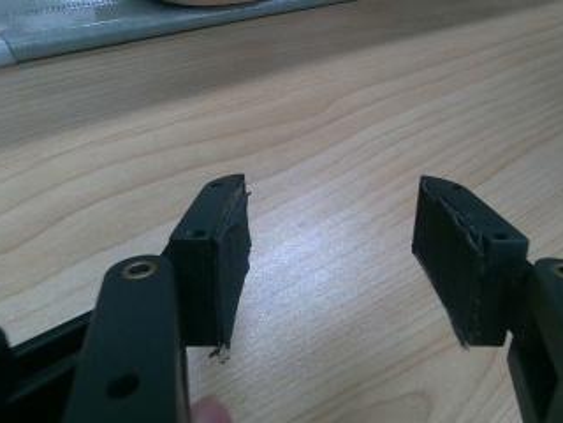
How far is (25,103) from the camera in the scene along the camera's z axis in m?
0.16

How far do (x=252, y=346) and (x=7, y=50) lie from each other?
0.16m

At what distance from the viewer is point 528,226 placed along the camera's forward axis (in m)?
0.17

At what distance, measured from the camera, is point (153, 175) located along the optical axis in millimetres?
152

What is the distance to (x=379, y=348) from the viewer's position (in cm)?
12.9

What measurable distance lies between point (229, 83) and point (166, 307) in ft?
0.47

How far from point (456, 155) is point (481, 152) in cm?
1.6

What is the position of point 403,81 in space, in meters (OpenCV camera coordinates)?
(0.069, -0.073, 0.209)

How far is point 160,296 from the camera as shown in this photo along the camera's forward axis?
6.8 cm

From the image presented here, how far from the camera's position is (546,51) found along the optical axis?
0.839 feet

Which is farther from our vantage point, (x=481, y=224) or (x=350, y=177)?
(x=350, y=177)

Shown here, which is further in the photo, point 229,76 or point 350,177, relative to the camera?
point 229,76

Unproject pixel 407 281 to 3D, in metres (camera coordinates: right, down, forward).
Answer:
(0.049, 0.027, 0.144)

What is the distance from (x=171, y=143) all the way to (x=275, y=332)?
8.8 cm

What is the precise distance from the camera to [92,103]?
165mm

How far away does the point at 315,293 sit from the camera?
0.448 ft

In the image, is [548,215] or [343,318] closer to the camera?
[343,318]
